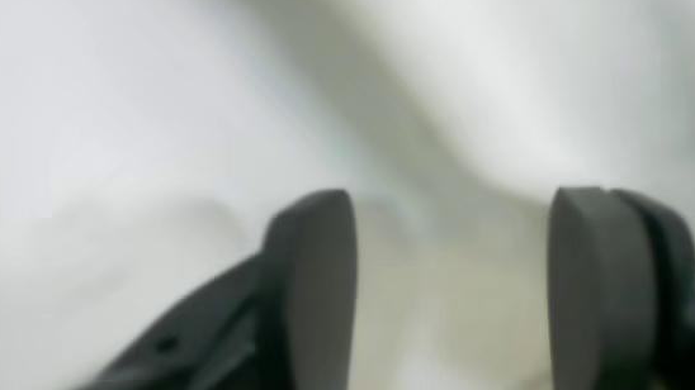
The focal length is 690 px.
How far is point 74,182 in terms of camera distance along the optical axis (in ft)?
0.581

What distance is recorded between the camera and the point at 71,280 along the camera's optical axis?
0.575ft

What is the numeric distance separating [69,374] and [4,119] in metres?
0.061

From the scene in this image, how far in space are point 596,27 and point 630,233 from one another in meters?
0.098

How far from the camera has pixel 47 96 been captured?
17.9cm

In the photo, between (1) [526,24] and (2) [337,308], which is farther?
(1) [526,24]

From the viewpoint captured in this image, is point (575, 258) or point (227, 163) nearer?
point (575, 258)

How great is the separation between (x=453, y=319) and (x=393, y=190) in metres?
0.035

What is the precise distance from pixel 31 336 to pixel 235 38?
85 millimetres

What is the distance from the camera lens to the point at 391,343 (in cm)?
16.8

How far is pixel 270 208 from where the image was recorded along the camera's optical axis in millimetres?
172

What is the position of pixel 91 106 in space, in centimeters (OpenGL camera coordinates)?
(-5.8, 2.0, -17.8)

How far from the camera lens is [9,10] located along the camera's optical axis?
0.181m

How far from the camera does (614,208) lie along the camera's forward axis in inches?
3.74

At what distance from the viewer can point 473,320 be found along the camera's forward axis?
167 mm

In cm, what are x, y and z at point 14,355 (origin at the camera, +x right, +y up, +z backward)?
(-7.7, -3.9, -17.5)

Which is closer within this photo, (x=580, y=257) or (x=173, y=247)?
(x=580, y=257)

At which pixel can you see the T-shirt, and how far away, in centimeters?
(29, 67), 18.0 centimeters
